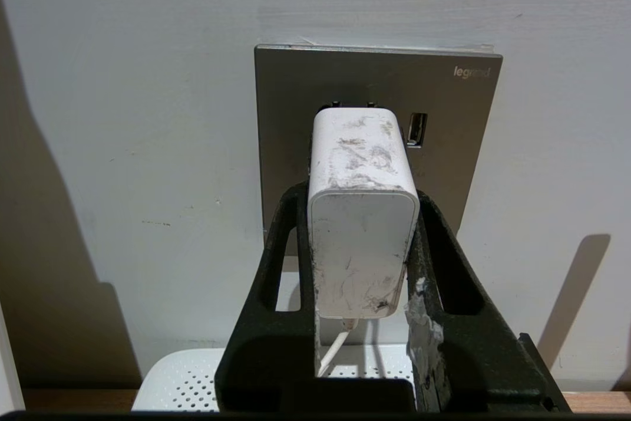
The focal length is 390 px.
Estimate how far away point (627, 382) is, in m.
0.231
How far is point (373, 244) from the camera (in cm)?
10.9
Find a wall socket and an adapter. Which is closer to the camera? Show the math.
Wall socket: at (299, 102), depth: about 14.1 cm
Adapter: at (360, 232), depth: about 10.7 cm
Comparison: 10.7 < 14.1
Closer to the camera: adapter
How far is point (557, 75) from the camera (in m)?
0.145
